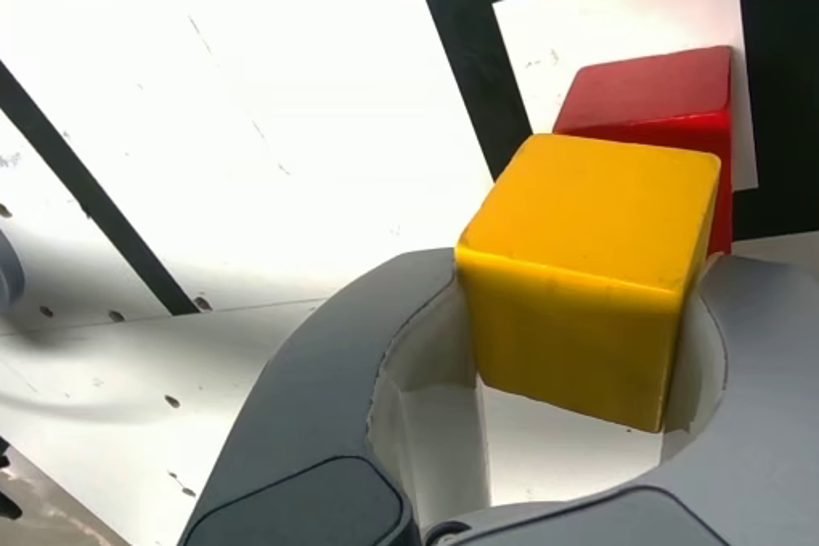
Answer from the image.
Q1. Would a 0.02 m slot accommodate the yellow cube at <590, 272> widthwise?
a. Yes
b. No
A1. b

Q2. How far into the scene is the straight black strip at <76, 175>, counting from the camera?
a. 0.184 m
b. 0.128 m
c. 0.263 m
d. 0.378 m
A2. c

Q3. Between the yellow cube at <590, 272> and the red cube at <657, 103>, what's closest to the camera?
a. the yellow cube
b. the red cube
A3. a

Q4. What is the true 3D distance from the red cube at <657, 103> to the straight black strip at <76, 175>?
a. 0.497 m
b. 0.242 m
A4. b

